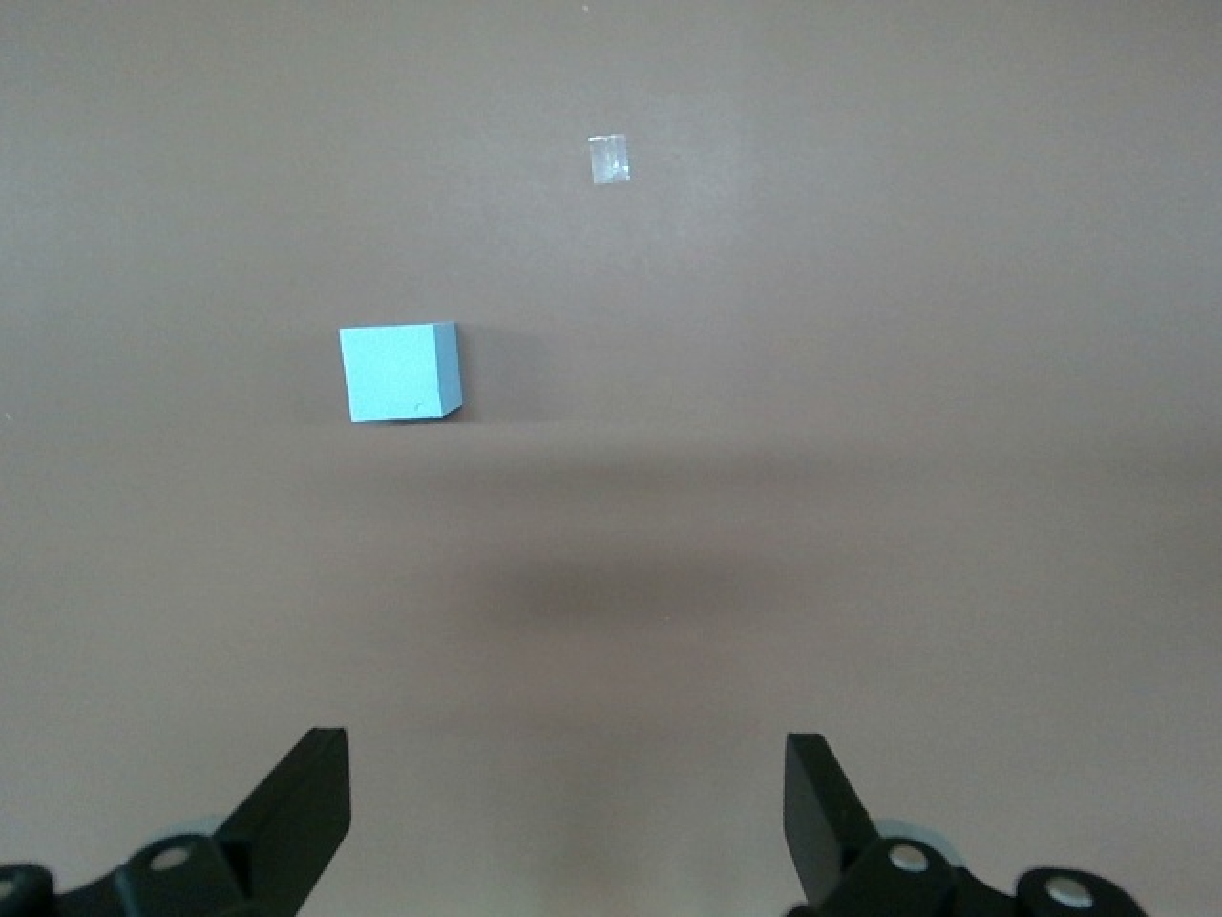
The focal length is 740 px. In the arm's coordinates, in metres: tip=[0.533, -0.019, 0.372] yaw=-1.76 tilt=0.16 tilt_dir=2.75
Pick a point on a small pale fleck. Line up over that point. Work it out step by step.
Small pale fleck: pixel (606, 161)
Spot straight below the gripper: (618, 425)
Gap right in the picture ≈ -0.006 m
Gap up in the picture ≈ 0.178 m
Picture right, in the arm's axes = (cos(yaw), sin(yaw)) = (cos(-1.76), sin(-1.76)) = (-0.188, -0.982)
Picture up, in the arm's axes = (-sin(yaw), cos(yaw)) = (0.982, -0.188)
Move = gap right × picture right + gap up × picture up = -0.006 × (-0.188, -0.982) + 0.178 × (0.982, -0.188) = (0.176, -0.028) m
Goal = tip + move = (0.533, -0.019) + (0.176, -0.028) = (0.709, -0.047) m
Distance to move = √(0.176² + (-0.028)²) = 0.178 m
Lined up before moving (within 0.02 m)? 0.178 ≥ 0.02, so no
